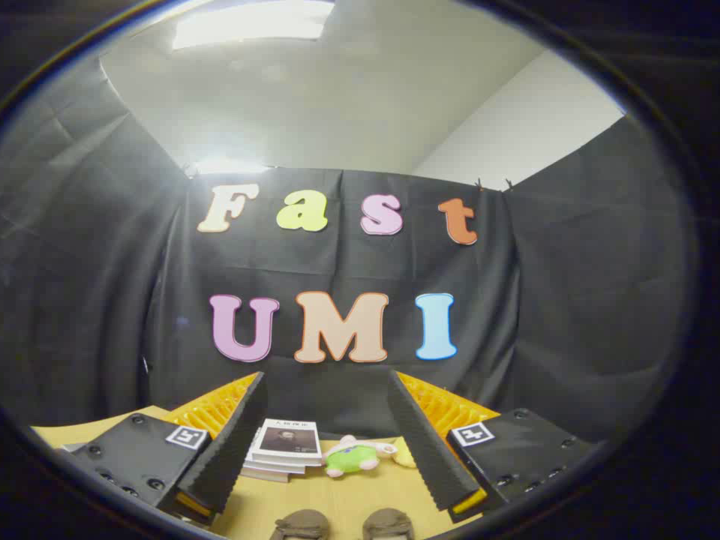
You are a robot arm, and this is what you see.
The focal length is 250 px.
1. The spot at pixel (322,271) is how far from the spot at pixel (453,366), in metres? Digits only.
0.720
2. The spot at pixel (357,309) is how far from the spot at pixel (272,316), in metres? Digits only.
0.346
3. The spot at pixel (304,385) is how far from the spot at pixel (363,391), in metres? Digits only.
0.235
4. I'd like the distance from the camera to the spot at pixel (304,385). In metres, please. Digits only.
0.850
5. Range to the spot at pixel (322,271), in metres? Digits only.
1.023
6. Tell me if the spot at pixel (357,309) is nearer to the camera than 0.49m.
no
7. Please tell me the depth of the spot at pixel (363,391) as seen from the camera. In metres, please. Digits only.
0.859
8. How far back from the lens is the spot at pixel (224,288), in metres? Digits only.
0.953
